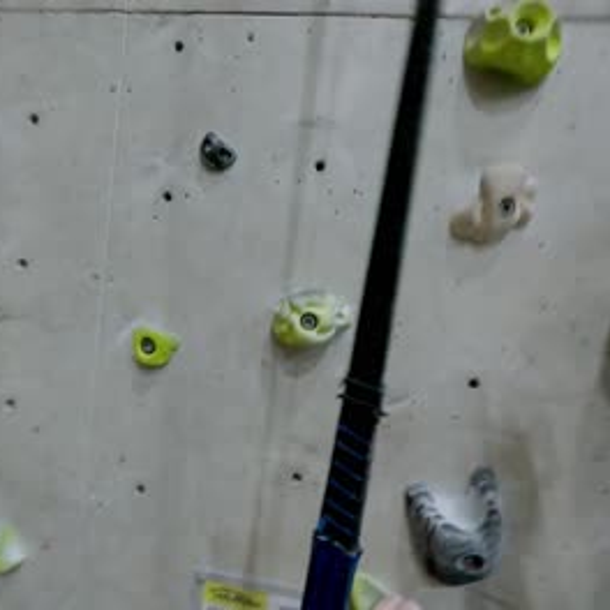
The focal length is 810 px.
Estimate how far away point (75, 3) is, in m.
1.023
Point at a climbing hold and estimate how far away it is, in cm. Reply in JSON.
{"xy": [460, 534], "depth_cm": 104.3}
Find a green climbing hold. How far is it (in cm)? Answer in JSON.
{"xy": [310, 320], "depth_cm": 102.5}
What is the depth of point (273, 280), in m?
1.049
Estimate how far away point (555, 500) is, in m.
1.045
